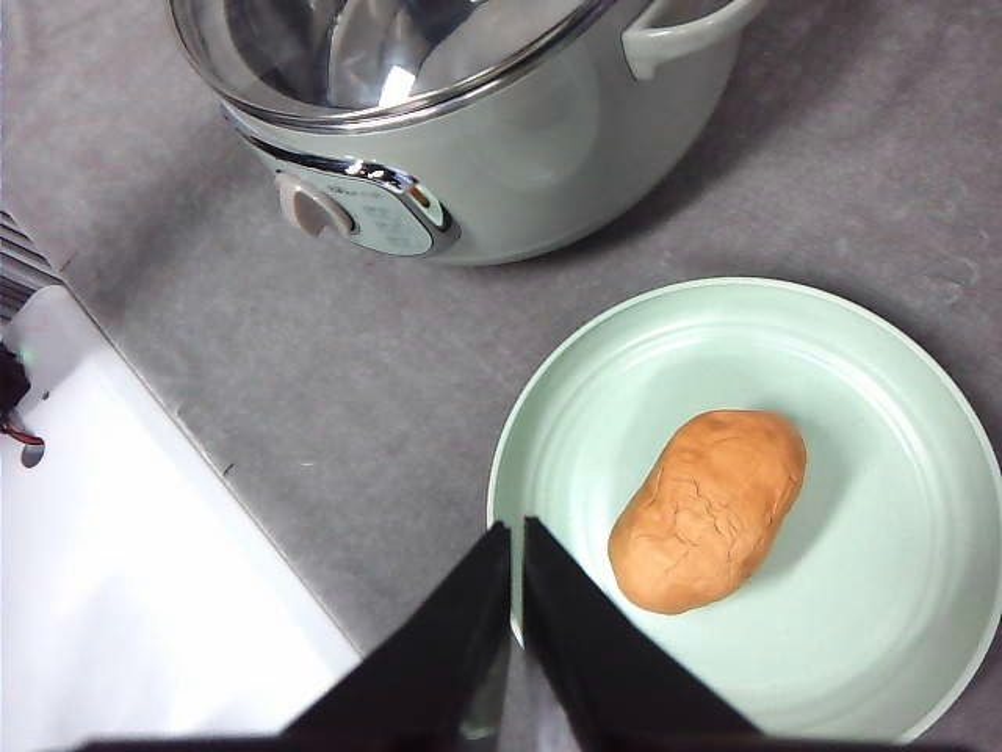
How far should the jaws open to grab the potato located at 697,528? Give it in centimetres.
The potato located at 697,528: about 5.0 centimetres.
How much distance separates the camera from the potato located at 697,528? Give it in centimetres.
About 25.6 centimetres.
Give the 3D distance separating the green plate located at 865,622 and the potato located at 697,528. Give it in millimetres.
It comes to 83 millimetres.
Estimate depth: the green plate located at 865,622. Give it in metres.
It's about 0.276 metres away.
